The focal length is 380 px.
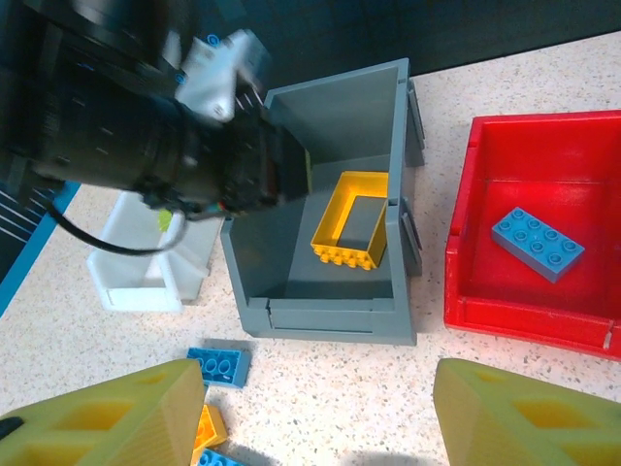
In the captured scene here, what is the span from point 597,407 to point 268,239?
32.5cm

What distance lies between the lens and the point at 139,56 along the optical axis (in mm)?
170

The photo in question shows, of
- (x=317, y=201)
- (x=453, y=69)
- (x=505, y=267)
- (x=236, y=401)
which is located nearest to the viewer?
(x=505, y=267)

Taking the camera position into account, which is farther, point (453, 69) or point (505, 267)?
point (453, 69)

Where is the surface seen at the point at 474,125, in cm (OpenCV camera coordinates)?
(14.3, -9.7, 33.1)

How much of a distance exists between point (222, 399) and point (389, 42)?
46.9 centimetres

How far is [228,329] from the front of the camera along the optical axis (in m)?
0.410

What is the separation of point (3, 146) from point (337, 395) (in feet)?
0.953

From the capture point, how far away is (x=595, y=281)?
0.299 meters

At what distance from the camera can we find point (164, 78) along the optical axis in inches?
7.46

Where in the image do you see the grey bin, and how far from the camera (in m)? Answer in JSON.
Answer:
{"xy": [330, 319], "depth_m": 0.312}

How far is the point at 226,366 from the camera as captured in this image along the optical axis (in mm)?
369

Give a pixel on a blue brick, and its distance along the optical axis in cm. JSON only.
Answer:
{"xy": [537, 243], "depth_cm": 31.2}

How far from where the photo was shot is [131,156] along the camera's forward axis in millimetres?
185

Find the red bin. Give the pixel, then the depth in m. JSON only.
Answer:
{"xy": [466, 311], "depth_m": 0.288}

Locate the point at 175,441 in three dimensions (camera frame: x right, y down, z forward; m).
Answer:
(-0.028, 0.041, 0.076)

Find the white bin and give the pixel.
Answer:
(145, 282)

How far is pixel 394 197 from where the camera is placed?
27.5 centimetres

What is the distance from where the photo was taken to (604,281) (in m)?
0.294

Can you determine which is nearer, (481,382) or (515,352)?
(481,382)

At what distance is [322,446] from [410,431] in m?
0.074
